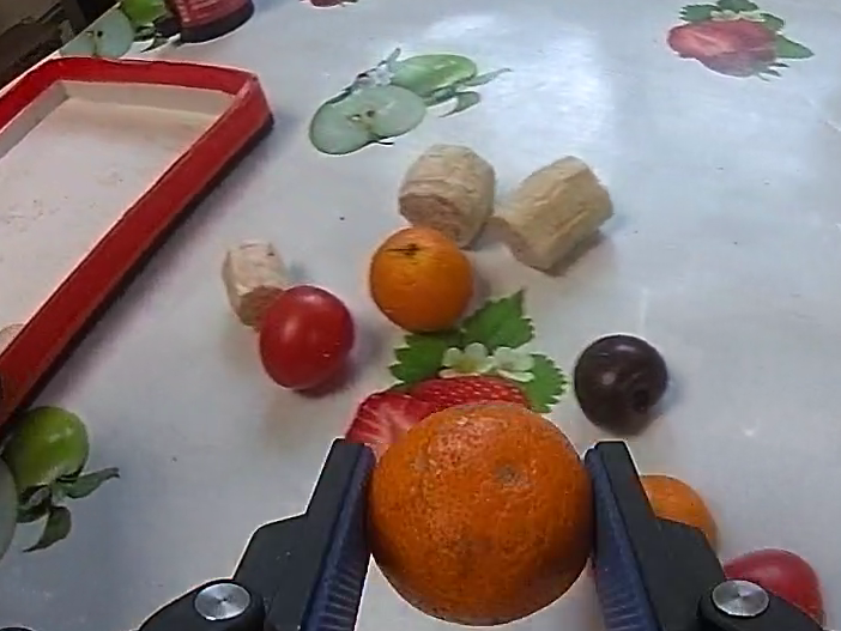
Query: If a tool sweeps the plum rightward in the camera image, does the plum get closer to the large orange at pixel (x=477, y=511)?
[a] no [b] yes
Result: a
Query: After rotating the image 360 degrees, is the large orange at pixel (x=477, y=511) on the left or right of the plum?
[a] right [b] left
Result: b
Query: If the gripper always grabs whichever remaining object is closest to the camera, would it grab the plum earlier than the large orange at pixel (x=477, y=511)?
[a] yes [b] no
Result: b
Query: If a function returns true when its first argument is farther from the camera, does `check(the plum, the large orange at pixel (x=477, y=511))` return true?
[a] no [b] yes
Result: b
